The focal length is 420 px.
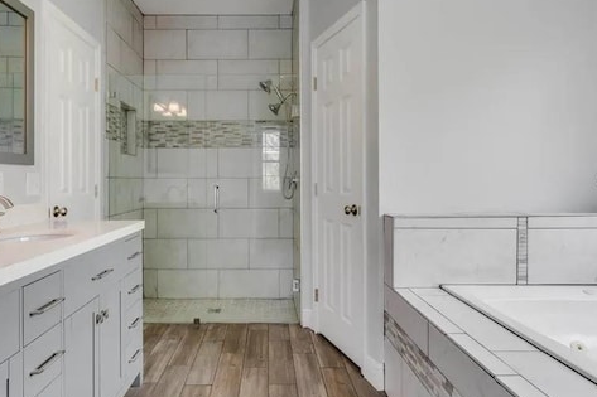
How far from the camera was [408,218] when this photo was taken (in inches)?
79.6

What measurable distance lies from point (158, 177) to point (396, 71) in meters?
2.20

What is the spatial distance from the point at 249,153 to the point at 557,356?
272cm

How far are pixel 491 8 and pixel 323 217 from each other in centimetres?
152

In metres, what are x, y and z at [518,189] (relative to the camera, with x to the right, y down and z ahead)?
(1.13, -0.05, 2.24)

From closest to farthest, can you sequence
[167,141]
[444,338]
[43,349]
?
[43,349]
[444,338]
[167,141]

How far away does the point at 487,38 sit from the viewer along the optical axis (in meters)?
2.18

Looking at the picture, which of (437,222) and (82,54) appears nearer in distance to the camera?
(437,222)

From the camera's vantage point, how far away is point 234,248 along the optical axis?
3636 mm

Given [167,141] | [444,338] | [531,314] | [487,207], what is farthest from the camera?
[167,141]

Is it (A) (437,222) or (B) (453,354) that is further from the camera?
(A) (437,222)

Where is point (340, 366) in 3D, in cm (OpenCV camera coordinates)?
(23, 97, 247)

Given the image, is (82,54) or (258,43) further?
(258,43)

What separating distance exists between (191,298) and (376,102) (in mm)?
2361

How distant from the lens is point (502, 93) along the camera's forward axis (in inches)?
86.8

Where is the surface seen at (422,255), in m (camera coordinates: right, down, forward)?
(0.58, 0.26, 2.03)

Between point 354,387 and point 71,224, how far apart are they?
5.43 ft

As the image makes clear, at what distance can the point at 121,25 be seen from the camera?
10.3 feet

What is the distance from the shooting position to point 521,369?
1168 millimetres

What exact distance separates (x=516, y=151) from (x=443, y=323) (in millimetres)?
1154

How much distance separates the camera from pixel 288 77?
339 centimetres

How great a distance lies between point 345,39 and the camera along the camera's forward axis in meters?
2.46

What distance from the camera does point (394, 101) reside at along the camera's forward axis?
83.7 inches
